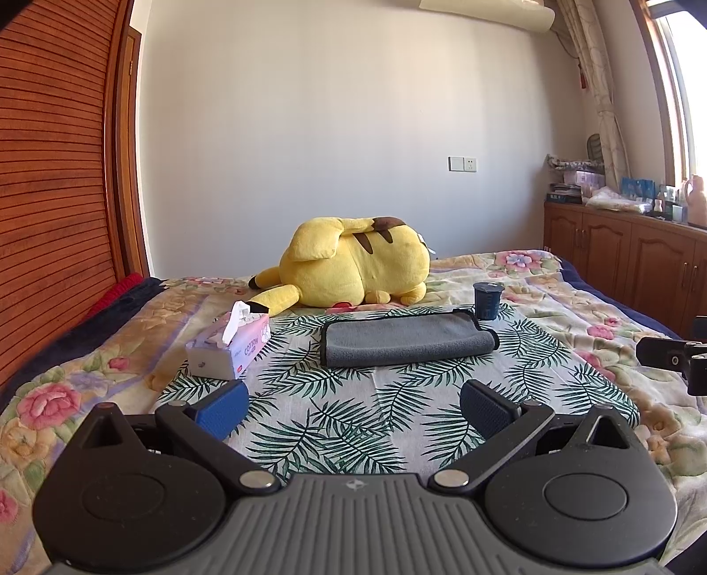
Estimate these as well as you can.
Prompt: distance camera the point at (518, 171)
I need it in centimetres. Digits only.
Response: 171.7

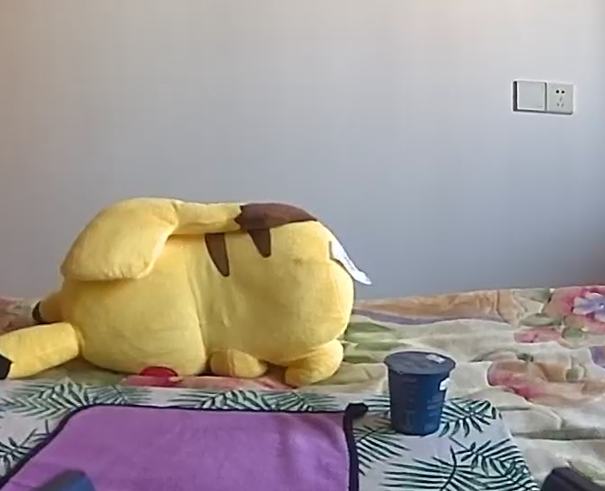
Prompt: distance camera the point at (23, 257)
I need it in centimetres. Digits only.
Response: 195.1

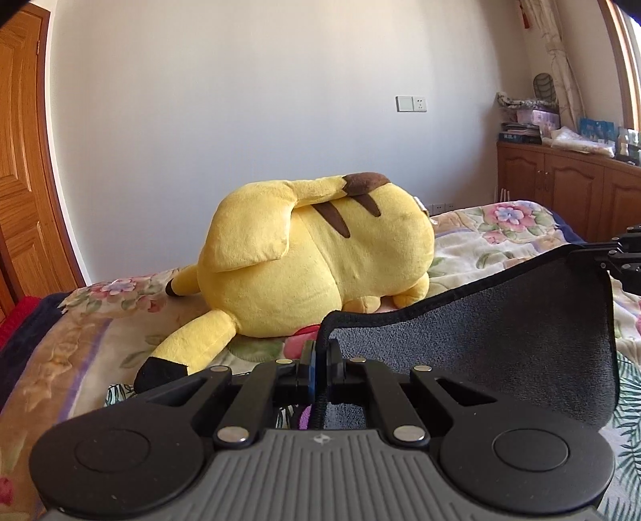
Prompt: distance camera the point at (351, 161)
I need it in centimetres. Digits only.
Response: 137.8

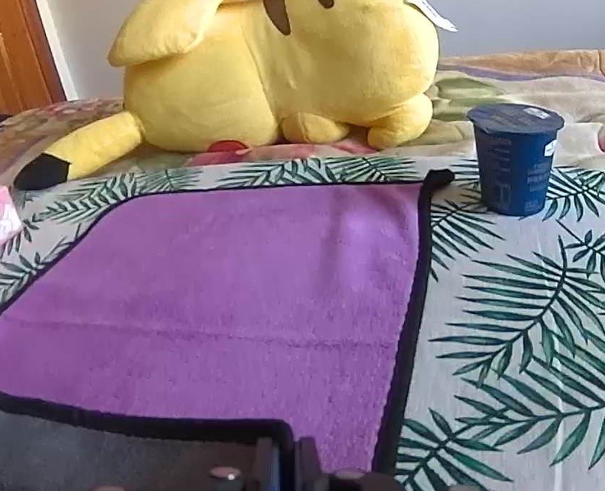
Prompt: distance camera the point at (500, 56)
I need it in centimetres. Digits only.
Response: 72.9

